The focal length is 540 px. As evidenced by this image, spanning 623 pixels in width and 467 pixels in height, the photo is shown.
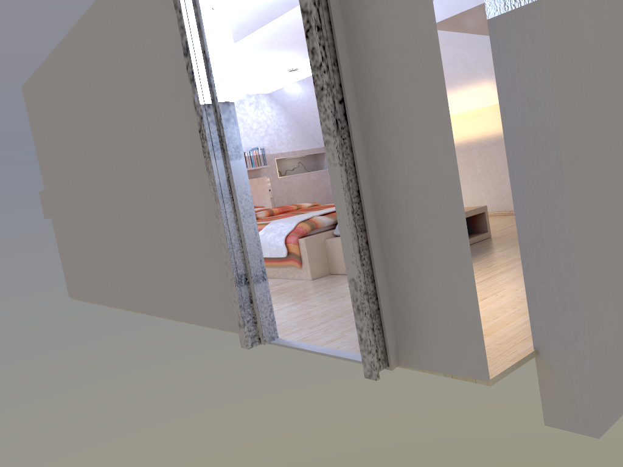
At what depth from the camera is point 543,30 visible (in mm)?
1906

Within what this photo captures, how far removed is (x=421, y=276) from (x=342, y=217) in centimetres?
39

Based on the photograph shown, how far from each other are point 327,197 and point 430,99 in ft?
22.2

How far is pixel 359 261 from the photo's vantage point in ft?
6.96

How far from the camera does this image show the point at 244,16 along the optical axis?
4879 mm

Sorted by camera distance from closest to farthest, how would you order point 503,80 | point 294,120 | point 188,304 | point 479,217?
1. point 503,80
2. point 188,304
3. point 479,217
4. point 294,120

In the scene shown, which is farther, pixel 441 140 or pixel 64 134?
pixel 64 134

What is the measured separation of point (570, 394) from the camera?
210cm

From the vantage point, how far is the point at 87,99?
4.47 metres

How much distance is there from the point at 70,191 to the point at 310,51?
4.04m

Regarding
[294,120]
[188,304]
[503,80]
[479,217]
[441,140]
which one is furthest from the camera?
[294,120]

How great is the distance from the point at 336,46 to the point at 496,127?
4.73 meters

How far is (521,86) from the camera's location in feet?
6.59

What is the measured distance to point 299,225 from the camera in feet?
15.3

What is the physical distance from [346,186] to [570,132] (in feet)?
2.78

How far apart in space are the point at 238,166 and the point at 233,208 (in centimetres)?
22

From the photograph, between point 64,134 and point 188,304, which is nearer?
point 188,304

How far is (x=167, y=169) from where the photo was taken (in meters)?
3.61

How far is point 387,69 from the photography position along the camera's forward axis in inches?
79.7

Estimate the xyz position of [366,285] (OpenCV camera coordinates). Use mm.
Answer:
(227, 214, 2220)

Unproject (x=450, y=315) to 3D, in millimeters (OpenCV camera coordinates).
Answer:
(523, 310, 2028)

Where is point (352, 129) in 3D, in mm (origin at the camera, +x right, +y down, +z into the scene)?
(164, -415, 2159)

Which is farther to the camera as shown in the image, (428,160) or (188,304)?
(188,304)
